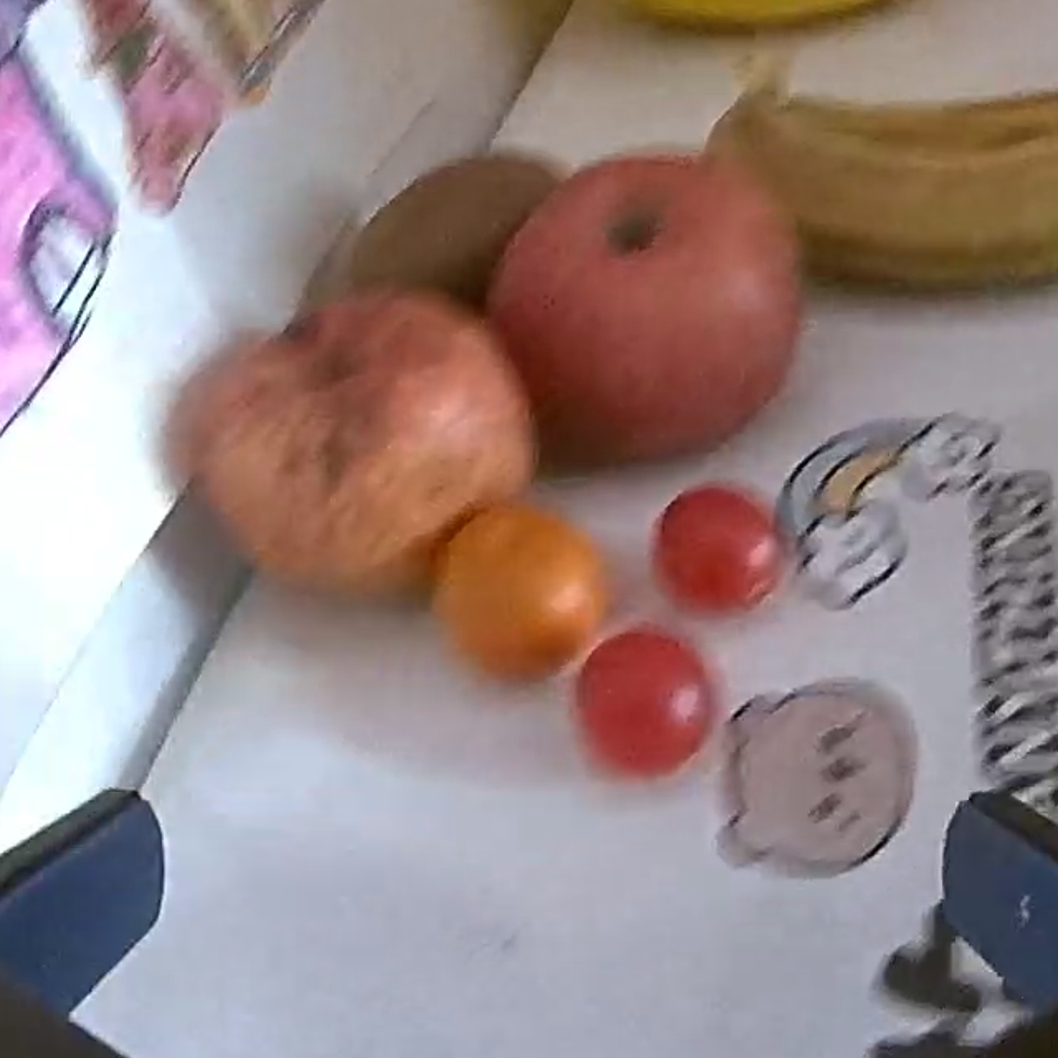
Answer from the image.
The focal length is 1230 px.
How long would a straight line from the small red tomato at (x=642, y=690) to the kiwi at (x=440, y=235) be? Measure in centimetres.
13.4
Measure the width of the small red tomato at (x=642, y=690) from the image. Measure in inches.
1.0
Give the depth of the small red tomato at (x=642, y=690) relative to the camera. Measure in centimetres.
20.6
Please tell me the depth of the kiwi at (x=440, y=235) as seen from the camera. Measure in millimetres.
289
